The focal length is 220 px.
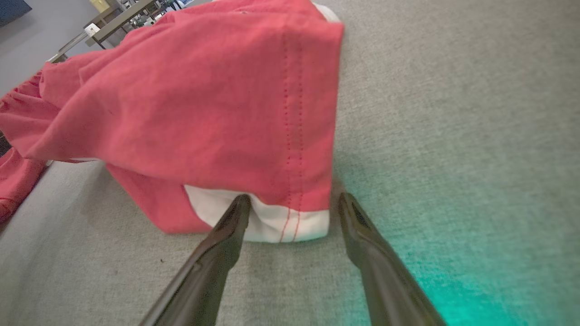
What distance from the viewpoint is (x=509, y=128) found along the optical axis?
0.289 feet

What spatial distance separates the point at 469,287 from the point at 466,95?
0.084 meters

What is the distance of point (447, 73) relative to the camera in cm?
11.7

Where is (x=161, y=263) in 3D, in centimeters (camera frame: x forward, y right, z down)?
(12.0, -7.0, 5.5)

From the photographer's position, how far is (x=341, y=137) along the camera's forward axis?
0.387 feet

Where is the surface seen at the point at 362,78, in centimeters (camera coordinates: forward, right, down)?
(14.0, 4.5, -5.2)

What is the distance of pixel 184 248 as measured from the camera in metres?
0.119

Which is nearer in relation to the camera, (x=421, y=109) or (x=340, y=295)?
(x=340, y=295)

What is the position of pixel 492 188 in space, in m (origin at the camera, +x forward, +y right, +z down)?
(0.079, 0.073, 0.009)

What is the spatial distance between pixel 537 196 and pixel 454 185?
0.081ft

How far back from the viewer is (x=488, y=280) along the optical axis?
0.220ft

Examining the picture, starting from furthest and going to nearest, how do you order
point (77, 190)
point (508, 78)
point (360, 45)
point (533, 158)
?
1. point (77, 190)
2. point (360, 45)
3. point (508, 78)
4. point (533, 158)

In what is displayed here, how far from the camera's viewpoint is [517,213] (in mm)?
73

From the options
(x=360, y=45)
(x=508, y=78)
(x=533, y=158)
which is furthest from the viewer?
(x=360, y=45)

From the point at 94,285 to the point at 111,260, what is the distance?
1.7 centimetres

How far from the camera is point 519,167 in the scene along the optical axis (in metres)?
0.079

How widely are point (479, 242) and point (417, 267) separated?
0.022 metres

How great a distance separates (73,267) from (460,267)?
0.735 feet

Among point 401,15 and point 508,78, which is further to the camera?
point 401,15

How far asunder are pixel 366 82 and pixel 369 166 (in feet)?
0.199

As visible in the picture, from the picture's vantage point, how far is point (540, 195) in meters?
0.072

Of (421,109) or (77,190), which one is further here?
(77,190)

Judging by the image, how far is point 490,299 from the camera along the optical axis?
0.212 feet
